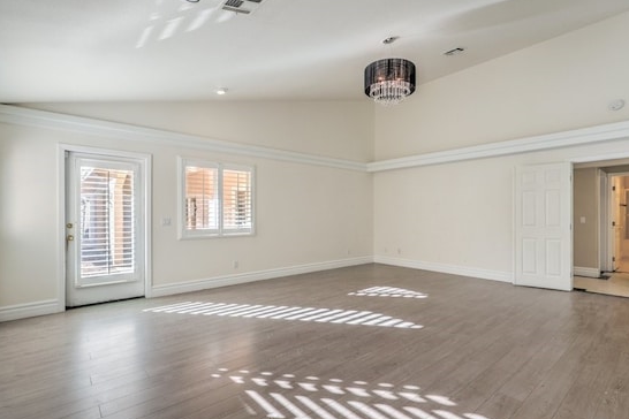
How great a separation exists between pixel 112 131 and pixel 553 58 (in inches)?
288

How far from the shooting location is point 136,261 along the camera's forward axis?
5331 mm

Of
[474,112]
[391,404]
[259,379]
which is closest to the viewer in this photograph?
[391,404]

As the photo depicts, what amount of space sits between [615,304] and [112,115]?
7805 mm

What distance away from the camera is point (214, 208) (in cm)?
614

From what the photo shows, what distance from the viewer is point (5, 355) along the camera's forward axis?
327 cm

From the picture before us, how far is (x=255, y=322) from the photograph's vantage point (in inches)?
162

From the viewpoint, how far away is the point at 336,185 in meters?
8.07

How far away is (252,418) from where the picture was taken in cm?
215

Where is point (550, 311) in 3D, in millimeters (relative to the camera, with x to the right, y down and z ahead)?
(3162, 1370, 4361)

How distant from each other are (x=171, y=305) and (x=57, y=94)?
3.03 metres

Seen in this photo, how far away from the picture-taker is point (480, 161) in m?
6.80

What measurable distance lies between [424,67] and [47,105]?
6099 mm

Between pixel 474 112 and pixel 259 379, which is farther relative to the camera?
pixel 474 112

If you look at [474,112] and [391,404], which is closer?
[391,404]

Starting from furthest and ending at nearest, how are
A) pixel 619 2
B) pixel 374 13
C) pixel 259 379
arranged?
pixel 619 2 > pixel 374 13 > pixel 259 379

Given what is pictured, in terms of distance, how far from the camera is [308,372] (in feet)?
9.16

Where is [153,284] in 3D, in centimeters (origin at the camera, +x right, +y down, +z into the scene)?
(-252, 120, 543)

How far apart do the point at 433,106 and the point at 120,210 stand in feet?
21.5

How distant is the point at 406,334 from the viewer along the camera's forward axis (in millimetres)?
3602

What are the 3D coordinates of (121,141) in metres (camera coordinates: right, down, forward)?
(-2.85, -1.01, 5.20)

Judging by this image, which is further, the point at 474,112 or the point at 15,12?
the point at 474,112

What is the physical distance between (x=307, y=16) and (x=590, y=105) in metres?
5.11
